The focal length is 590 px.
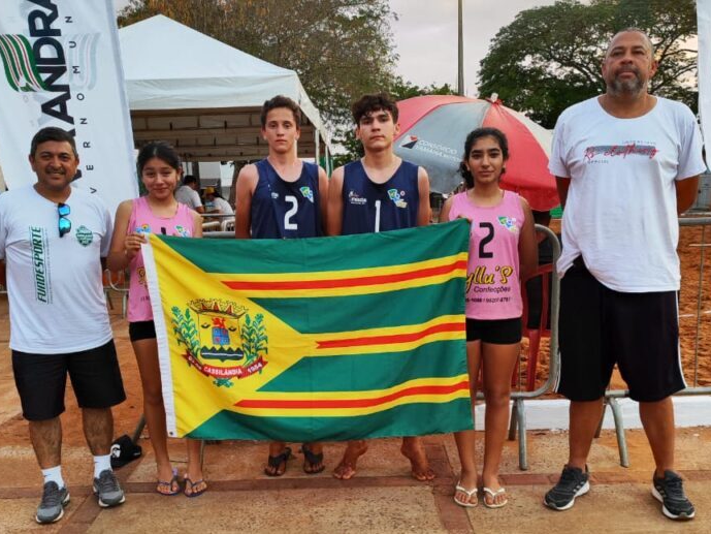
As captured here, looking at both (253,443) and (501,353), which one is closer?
(501,353)

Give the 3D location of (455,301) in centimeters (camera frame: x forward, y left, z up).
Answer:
(299, -51, -17)

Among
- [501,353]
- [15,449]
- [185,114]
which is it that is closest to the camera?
[501,353]

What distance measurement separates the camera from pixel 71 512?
3107 mm

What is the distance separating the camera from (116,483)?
317 cm

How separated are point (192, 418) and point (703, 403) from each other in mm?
3356

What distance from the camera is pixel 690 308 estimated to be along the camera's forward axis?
25.9 ft

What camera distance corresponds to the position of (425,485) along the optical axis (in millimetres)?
3302

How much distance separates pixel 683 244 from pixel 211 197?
448 inches

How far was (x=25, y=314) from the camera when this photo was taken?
295 centimetres

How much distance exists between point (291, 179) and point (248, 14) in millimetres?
18007

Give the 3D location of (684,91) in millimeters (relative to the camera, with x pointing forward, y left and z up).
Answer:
(32899, -18408, 9810)

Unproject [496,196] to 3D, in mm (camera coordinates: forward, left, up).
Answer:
(3063, -738, 366)

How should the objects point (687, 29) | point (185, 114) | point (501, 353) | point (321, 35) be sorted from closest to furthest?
point (501, 353) < point (185, 114) < point (321, 35) < point (687, 29)

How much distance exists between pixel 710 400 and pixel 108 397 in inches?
152

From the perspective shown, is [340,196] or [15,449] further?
[15,449]

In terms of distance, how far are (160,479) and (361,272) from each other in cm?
162

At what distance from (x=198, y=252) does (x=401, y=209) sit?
1.11m

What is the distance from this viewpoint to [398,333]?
3055mm

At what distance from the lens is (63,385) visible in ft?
10.1

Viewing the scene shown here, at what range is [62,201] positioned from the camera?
301 centimetres

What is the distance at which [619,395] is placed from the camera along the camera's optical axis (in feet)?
11.9

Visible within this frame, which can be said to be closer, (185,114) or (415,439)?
(415,439)
